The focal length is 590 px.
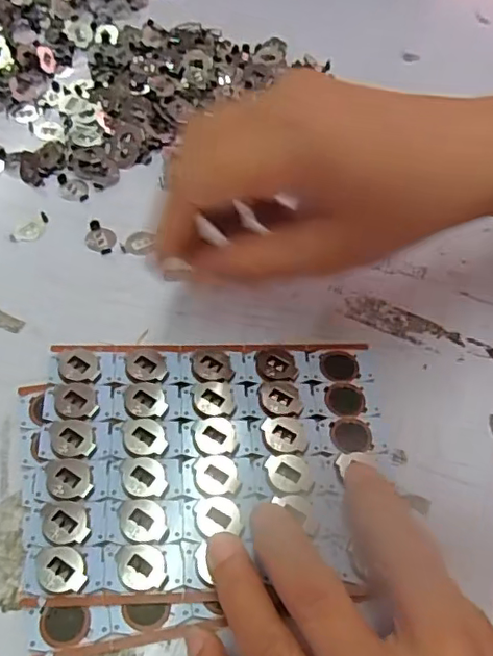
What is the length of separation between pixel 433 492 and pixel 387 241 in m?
0.109

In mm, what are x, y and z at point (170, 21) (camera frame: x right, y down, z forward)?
(-55, -214, 447)

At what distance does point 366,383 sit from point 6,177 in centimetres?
23.5

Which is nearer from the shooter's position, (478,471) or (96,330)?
(478,471)

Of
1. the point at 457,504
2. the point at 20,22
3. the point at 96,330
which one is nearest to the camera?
the point at 457,504

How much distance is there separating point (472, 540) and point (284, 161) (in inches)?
6.62

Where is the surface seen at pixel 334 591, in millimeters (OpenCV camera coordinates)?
(28, 84, 179)

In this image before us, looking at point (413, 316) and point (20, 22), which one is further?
point (20, 22)

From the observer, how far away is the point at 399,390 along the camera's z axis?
27.8cm

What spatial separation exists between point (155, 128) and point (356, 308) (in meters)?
0.169

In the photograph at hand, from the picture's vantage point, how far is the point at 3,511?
230 millimetres

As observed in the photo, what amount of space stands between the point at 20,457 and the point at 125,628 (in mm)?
85

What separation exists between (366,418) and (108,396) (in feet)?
0.381

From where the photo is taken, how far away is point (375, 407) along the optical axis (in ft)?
0.882

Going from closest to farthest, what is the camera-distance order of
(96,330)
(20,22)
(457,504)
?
(457,504), (96,330), (20,22)

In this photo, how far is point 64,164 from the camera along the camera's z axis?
35.1 cm

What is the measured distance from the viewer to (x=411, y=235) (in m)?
0.234

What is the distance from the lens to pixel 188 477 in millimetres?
240

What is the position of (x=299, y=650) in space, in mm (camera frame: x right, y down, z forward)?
(17, 101, 173)

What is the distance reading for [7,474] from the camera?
24.0 centimetres

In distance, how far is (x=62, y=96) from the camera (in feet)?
1.289

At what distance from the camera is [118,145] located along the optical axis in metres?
0.361

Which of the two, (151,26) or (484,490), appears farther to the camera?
(151,26)
